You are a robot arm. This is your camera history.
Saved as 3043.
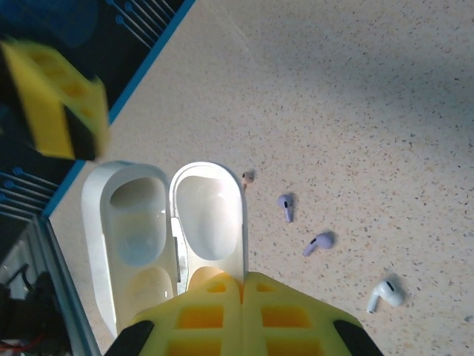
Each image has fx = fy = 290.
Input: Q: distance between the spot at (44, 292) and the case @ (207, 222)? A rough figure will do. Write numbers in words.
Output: sixty-one centimetres
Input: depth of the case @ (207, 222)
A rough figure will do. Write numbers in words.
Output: eight centimetres
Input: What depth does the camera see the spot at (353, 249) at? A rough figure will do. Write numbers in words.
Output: twenty-eight centimetres
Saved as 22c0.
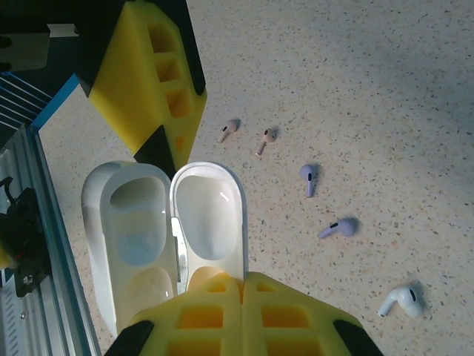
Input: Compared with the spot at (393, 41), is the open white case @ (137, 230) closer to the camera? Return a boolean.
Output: true
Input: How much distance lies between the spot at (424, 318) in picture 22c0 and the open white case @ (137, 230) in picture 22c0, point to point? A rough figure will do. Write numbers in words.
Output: twenty-three centimetres
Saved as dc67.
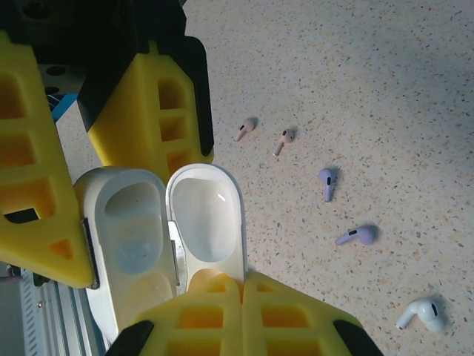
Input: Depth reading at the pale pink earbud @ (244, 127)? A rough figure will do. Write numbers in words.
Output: thirty-five centimetres
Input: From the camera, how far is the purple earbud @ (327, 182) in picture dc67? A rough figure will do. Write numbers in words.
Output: twenty-eight centimetres
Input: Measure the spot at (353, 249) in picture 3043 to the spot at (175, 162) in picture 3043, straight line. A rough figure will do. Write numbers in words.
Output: thirty-two centimetres
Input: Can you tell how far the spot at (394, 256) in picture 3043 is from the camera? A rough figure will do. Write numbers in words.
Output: twenty-six centimetres
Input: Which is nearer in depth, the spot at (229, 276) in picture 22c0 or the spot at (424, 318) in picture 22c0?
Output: the spot at (229, 276) in picture 22c0
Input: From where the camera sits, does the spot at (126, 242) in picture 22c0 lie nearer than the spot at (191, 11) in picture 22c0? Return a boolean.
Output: true
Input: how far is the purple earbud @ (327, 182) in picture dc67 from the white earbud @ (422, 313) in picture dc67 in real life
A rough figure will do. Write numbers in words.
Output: thirteen centimetres
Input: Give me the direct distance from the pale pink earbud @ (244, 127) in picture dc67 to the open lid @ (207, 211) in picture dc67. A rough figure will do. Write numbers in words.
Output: twenty-eight centimetres
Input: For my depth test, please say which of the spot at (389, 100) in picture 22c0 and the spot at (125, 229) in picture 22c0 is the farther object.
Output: the spot at (389, 100) in picture 22c0
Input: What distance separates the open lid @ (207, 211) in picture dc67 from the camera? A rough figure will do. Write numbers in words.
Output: eight centimetres
